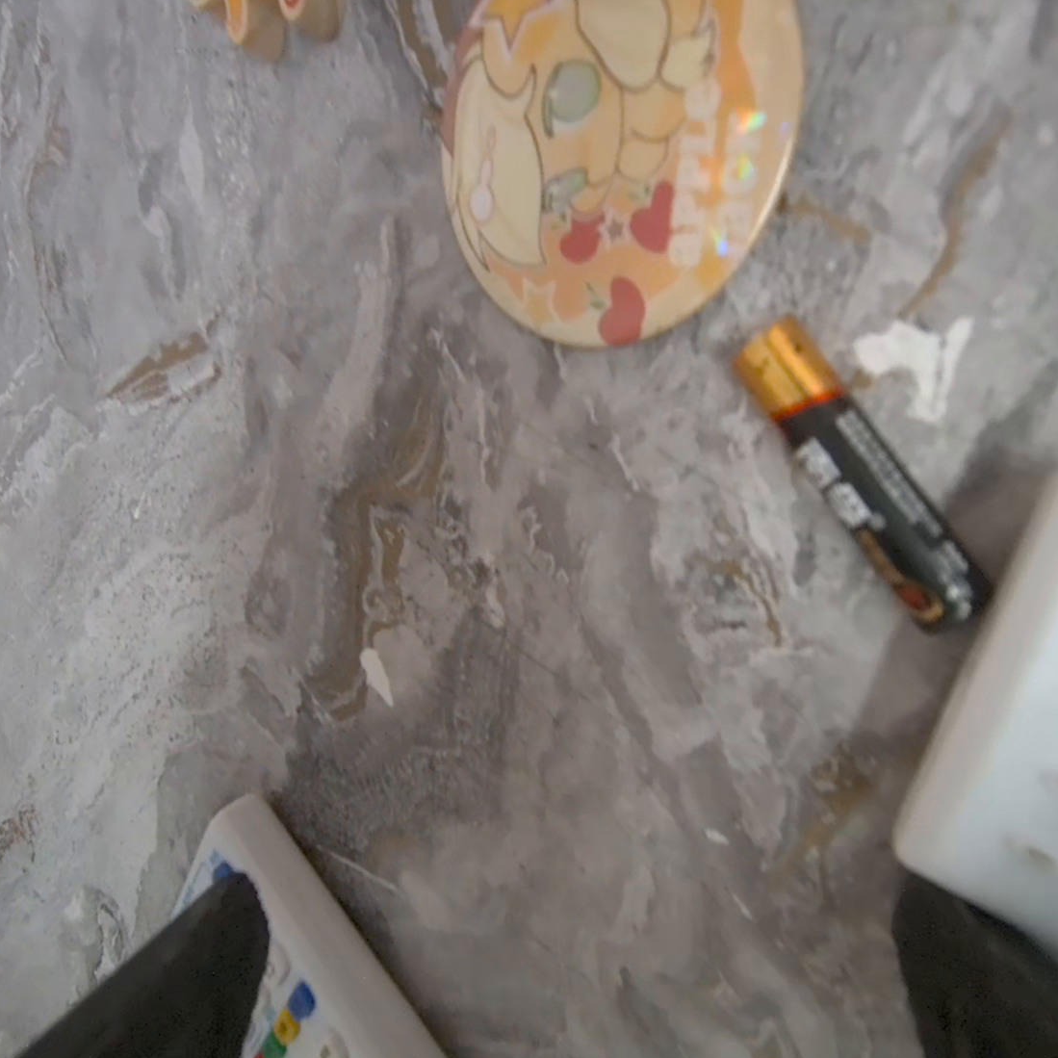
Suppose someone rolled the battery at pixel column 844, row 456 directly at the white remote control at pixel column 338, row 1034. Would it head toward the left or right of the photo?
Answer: left
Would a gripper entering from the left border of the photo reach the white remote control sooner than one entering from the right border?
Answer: yes
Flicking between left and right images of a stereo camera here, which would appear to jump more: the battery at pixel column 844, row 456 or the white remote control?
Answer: the battery
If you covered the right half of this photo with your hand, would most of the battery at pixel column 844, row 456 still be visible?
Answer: no
